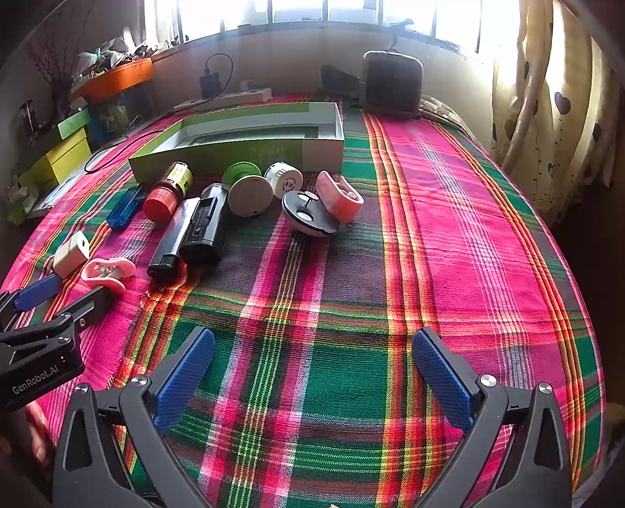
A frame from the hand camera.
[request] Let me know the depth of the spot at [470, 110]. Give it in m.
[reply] About 0.458 metres.
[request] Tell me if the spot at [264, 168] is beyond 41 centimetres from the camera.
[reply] no
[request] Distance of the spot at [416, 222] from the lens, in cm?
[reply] The spot at [416, 222] sits about 17.5 centimetres away.
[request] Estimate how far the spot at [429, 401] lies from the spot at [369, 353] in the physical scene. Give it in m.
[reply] ~0.040 metres
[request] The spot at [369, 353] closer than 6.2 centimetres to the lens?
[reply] no
